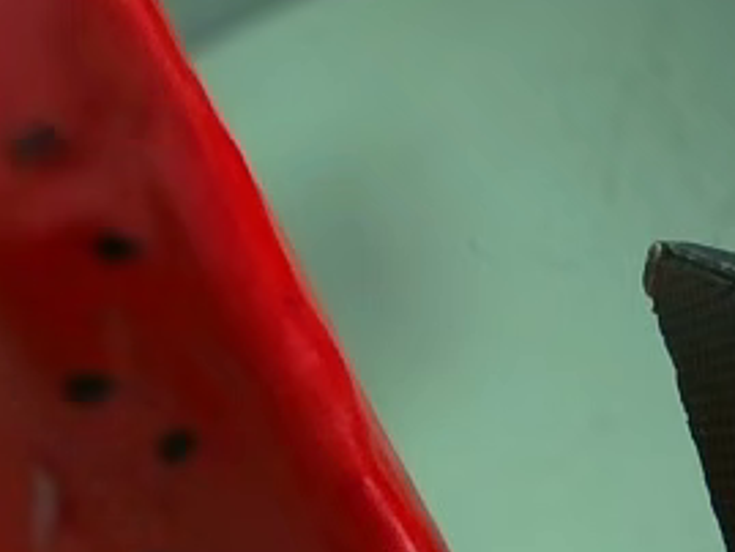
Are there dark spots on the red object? Yes, the red object has several dark spots.
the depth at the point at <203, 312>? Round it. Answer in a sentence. That's 9 cm.
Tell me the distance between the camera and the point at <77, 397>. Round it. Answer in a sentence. I'd say 10 cm.
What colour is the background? Pale green
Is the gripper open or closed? Open
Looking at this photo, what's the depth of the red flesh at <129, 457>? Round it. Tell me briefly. Around 10 cm.
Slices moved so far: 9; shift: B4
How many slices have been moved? 9 slices
